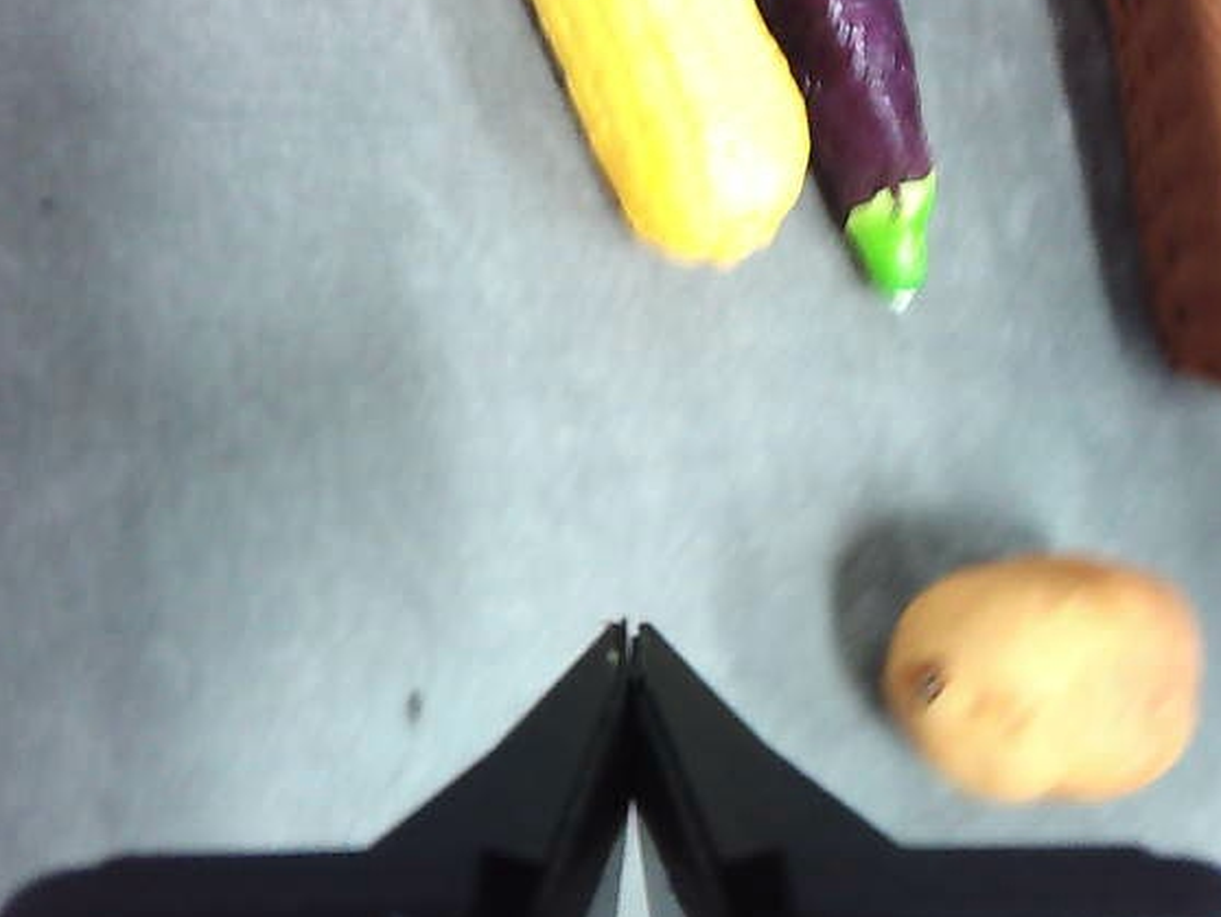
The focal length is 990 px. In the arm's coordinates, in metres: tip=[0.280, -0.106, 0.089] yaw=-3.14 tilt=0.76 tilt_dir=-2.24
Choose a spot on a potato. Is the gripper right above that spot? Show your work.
Potato: pixel (1044, 675)
Going straight down, the gripper lands at: (433, 661)
Error right in the image: about 0.122 m
Error up in the image: about -0.003 m
Image right, in the arm's axes = (cos(yaw), sin(yaw)) = (cos(-3.14), sin(-3.14)) = (-1.000, -0.002)
Image up, in the arm's axes = (-sin(yaw), cos(yaw)) = (0.002, -1.000)
Move = error right * image right + error up * image up = 0.122 * (-1.000, -0.002) + (-0.003) * (0.002, -1.000) = (-0.122, 0.003) m
Goal = tip + move = (0.280, -0.106) + (-0.122, 0.003) = (0.158, -0.103) m
Distance to move = sqrt((-0.122)^2 + 0.003^2) = 0.122 m
Lined up (within 0.02 m)? 0.122 >= 0.02, so no
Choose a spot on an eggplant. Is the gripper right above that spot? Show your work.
Eggplant: pixel (843, 62)
Going straight down, the gripper lands at: (433, 661)
Error right in the image: about 0.086 m
Error up in the image: about 0.143 m
Image right, in the arm's axes = (cos(yaw), sin(yaw)) = (cos(-3.14), sin(-3.14)) = (-1.000, -0.002)
Image up, in the arm's axes = (-sin(yaw), cos(yaw)) = (0.002, -1.000)
Move = error right * image right + error up * image up = 0.086 * (-1.000, -0.002) + 0.143 * (0.002, -1.000) = (-0.086, -0.143) m
Goal = tip + move = (0.280, -0.106) + (-0.086, -0.143) = (0.194, -0.249) m
Distance to move = sqrt((-0.086)^2 + (-0.143)^2) = 0.167 m
Lined up (within 0.02 m)? 0.167 >= 0.02, so no
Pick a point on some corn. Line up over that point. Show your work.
Corn: pixel (657, 84)
Going straight down, the gripper lands at: (433, 661)
Error right in the image: about 0.031 m
Error up in the image: about 0.118 m
Image right, in the arm's axes = (cos(yaw), sin(yaw)) = (cos(-3.14), sin(-3.14)) = (-1.000, -0.002)
Image up, in the arm's axes = (-sin(yaw), cos(yaw)) = (0.002, -1.000)
Move = error right * image right + error up * image up = 0.031 * (-1.000, -0.002) + 0.118 * (0.002, -1.000) = (-0.031, -0.118) m
Goal = tip + move = (0.280, -0.106) + (-0.031, -0.118) = (0.249, -0.224) m
Distance to move = sqrt((-0.031)^2 + (-0.118)^2) = 0.122 m
Lined up already (within 0.02 m)? 0.122 >= 0.02, so no
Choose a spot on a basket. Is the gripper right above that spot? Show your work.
Basket: pixel (1215, 149)
Going straight down, the gripper lands at: (433, 661)
Error right in the image: about 0.229 m
Error up in the image: about 0.154 m
Image right, in the arm's axes = (cos(yaw), sin(yaw)) = (cos(-3.14), sin(-3.14)) = (-1.000, -0.002)
Image up, in the arm's axes = (-sin(yaw), cos(yaw)) = (0.002, -1.000)
Move = error right * image right + error up * image up = 0.229 * (-1.000, -0.002) + 0.154 * (0.002, -1.000) = (-0.229, -0.154) m
Goal = tip + move = (0.280, -0.106) + (-0.229, -0.154) = (0.051, -0.260) m
Distance to move = sqrt((-0.229)^2 + (-0.154)^2) = 0.276 m
Lined up (within 0.02 m)? 0.276 >= 0.02, so no
